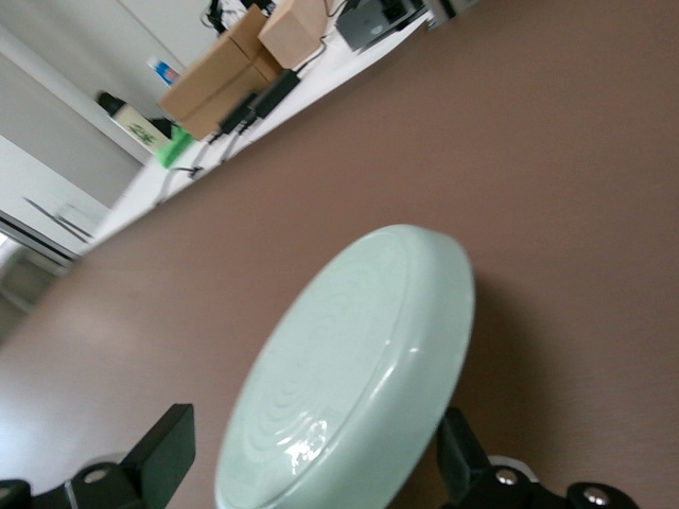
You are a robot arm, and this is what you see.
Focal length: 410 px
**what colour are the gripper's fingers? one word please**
black

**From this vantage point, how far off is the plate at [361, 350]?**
0.161m

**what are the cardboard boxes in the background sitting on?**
they're sitting on a white surface.

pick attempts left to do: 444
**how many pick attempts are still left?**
there are 444 pick attempts left.

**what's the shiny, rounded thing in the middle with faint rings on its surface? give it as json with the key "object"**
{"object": "plate"}

